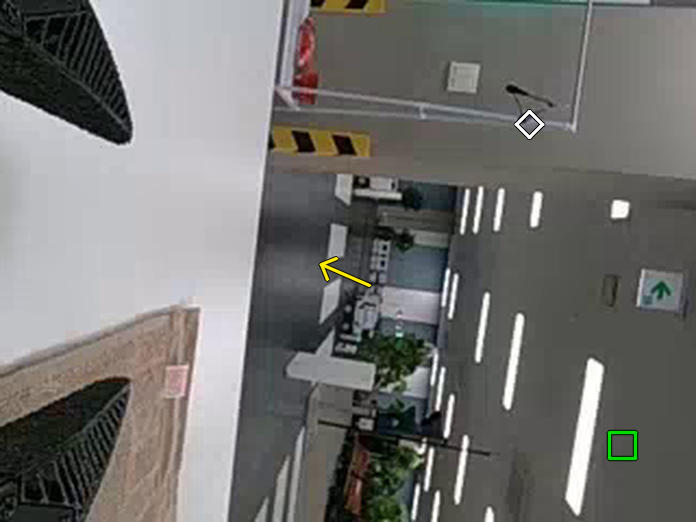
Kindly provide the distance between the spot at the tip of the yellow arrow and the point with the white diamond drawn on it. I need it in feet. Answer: roughly 15.4 ft
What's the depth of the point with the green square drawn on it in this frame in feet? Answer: roughly 11.2 ft
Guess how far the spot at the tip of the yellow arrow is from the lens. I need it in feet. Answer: roughly 20.9 ft
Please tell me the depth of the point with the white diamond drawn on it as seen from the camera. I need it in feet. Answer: roughly 6.1 ft
